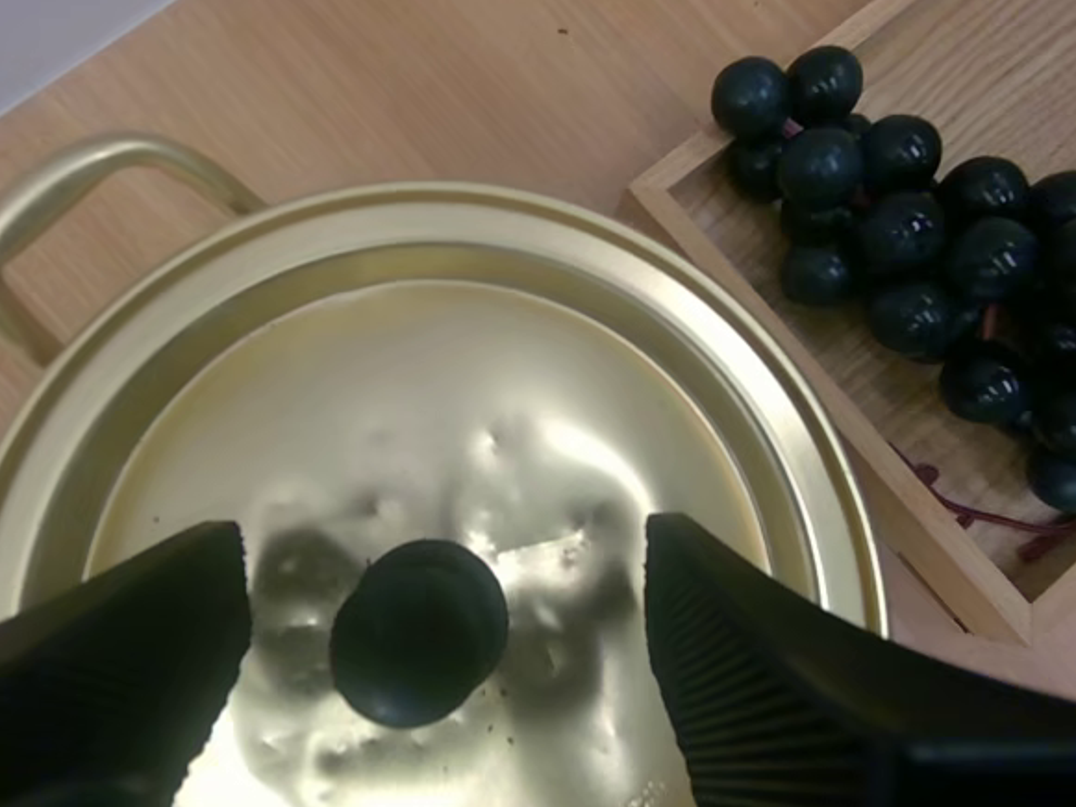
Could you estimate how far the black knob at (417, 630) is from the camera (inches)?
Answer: Roughly 4.2 in from the viewpoint.
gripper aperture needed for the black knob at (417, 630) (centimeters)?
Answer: Maybe 3.2 cm.
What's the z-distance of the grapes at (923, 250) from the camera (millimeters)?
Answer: 175 mm, roughly.
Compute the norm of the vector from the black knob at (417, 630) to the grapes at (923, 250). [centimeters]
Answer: About 14.9 cm apart.
